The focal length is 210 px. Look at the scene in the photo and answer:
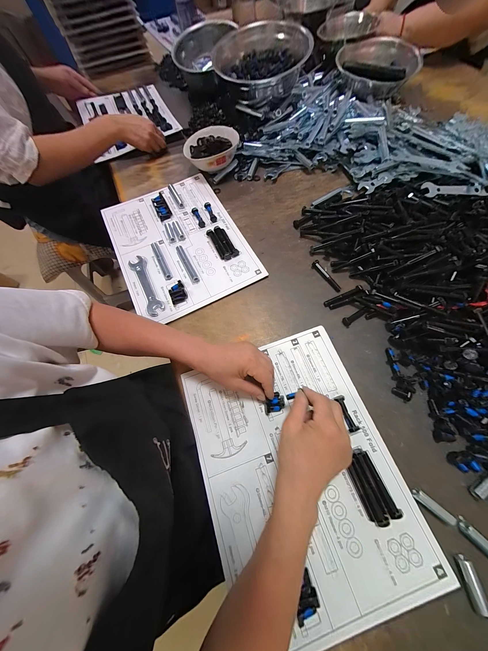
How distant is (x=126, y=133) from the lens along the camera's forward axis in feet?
1.784

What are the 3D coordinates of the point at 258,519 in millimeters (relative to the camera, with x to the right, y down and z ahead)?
(21, 272, 291)

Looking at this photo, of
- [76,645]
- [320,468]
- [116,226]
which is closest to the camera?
[76,645]

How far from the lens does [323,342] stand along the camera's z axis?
15.13 inches

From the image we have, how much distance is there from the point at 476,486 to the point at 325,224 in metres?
0.505

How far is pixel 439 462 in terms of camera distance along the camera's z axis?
1.015 feet

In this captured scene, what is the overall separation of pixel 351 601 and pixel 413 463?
0.189 m

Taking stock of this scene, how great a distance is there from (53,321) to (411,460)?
1.718 ft

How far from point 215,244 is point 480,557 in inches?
25.23

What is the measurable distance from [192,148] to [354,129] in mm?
425

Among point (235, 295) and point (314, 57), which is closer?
point (235, 295)

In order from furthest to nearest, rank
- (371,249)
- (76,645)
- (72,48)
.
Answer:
(72,48)
(371,249)
(76,645)

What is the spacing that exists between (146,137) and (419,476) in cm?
93.9

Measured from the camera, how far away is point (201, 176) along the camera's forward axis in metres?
0.564

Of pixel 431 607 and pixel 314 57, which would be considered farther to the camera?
pixel 314 57

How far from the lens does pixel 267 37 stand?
0.608m

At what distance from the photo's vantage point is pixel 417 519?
0.283 m

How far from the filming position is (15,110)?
19.09 inches

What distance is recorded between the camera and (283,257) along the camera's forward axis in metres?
0.464

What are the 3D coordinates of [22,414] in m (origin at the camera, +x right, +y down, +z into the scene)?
(-0.175, 0.070, 0.164)

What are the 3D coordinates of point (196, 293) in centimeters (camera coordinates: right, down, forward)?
(-10.0, -6.8, 43.7)

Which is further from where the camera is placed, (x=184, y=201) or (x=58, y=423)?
(x=184, y=201)

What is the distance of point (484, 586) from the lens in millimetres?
256
